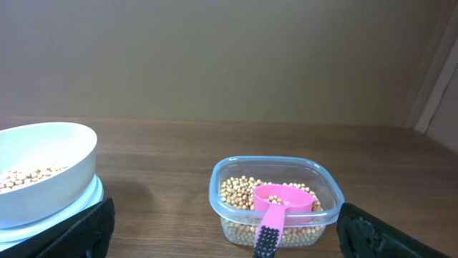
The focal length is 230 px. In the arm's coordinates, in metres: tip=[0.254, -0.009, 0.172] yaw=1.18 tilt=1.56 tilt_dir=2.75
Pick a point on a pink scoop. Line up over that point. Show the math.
Pink scoop: pixel (274, 221)
Spot straight below the gripper: below the picture
Gap right in the picture: about 0.049 m
Gap up in the picture: about 0.093 m
Picture right, in the arm's axes = (cos(yaw), sin(yaw)) = (cos(1.18), sin(1.18)) = (0.381, 0.925)
Picture up, in the arm's axes = (-sin(yaw), cos(yaw)) = (-0.925, 0.381)
Move = gap right * picture right + gap up * picture up = 0.049 * (0.381, 0.925) + 0.093 * (-0.925, 0.381) = (-0.067, 0.081) m
Goal = tip + move = (0.254, -0.009) + (-0.067, 0.081) = (0.187, 0.072) m
Distance to move = sqrt((-0.067)^2 + 0.081^2) = 0.105 m
Already lined up (within 0.02 m)? 0.105 >= 0.02, so no
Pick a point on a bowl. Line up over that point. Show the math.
Bowl: pixel (39, 145)
Spot straight below the gripper: below the picture
Gap right in the picture: about -0.281 m
Gap up in the picture: about 0.230 m
Picture right, in the arm's axes = (cos(yaw), sin(yaw)) = (cos(1.18), sin(1.18)) = (0.381, 0.925)
Picture up, in the arm's axes = (-sin(yaw), cos(yaw)) = (-0.925, 0.381)
Move = gap right * picture right + gap up * picture up = -0.281 * (0.381, 0.925) + 0.230 * (-0.925, 0.381) = (-0.320, -0.172) m
Goal = tip + move = (0.254, -0.009) + (-0.320, -0.172) = (-0.066, -0.181) m
Distance to move = sqrt((-0.320)^2 + (-0.172)^2) = 0.363 m
Already lined up (within 0.02 m)? 0.363 >= 0.02, so no
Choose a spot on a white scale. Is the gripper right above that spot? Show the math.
White scale: pixel (15, 235)
Spot straight below the gripper: below the picture
Gap right in the picture: about -0.228 m
Gap up in the picture: about 0.106 m
Picture right, in the arm's axes = (cos(yaw), sin(yaw)) = (cos(1.18), sin(1.18)) = (0.381, 0.925)
Picture up, in the arm's axes = (-sin(yaw), cos(yaw)) = (-0.925, 0.381)
Move = gap right * picture right + gap up * picture up = -0.228 * (0.381, 0.925) + 0.106 * (-0.925, 0.381) = (-0.185, -0.171) m
Goal = tip + move = (0.254, -0.009) + (-0.185, -0.171) = (0.069, -0.180) m
Distance to move = sqrt((-0.185)^2 + (-0.171)^2) = 0.252 m
Lined up (within 0.02 m)? 0.252 >= 0.02, so no
